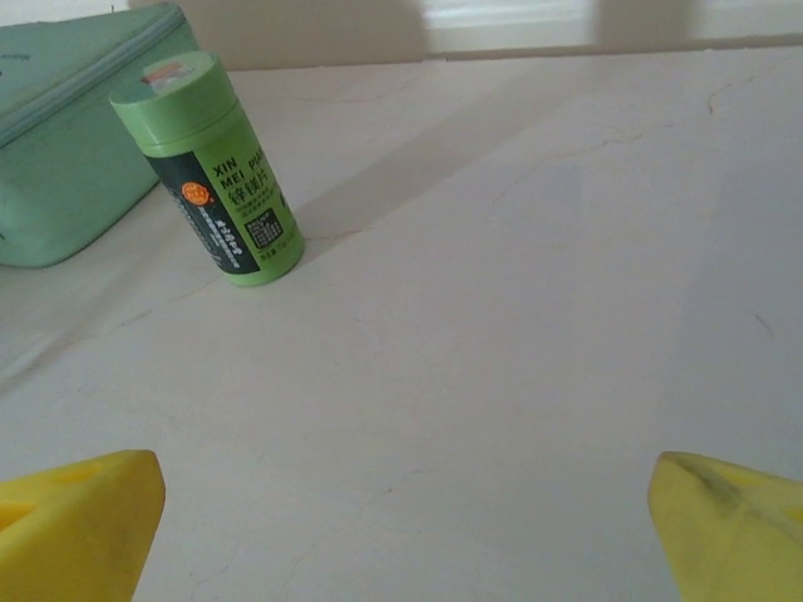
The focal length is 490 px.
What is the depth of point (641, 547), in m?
0.15
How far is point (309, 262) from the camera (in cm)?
27.4
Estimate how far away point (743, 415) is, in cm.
16.7
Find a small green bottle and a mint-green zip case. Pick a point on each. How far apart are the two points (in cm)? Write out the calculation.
Small green bottle: at (182, 113), depth ≈ 20.2 cm
Mint-green zip case: at (73, 169), depth ≈ 31.7 cm
Offset across the image ≈ 12.3 cm
Depth offset = 31.7 - 20.2 = 11.5 cm
Straight-line distance = sqrt(offset across the image^2 + depth offset^2) = sqrt(12.3^2 + 11.5^2) = 16.8 cm
